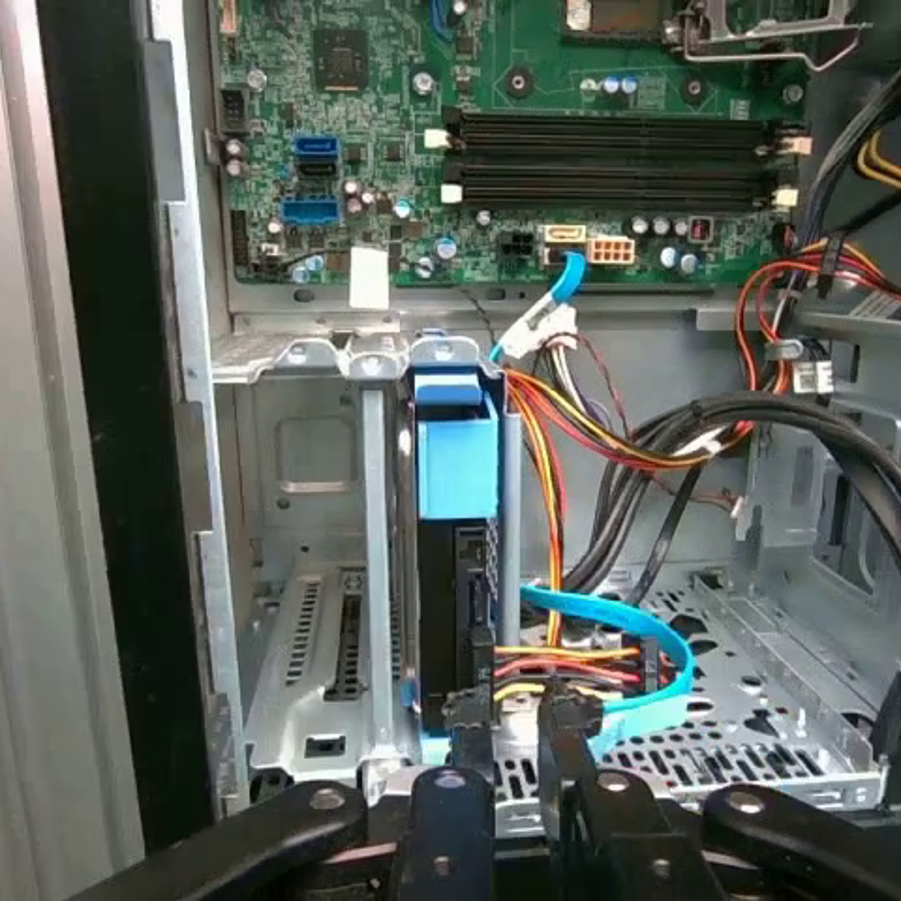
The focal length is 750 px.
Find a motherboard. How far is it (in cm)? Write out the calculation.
Location: (479, 139)
Endpoints: (222, 144), (804, 144)
Apparent size = 804 - 222 = 582 px
Physical size: about 23.5 cm
Depth = focal length * physical size / apparent size = 750 * 23.5 / 582 = 30.3 cm
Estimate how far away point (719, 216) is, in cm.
32.4
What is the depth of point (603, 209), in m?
0.32
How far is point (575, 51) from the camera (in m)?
0.30
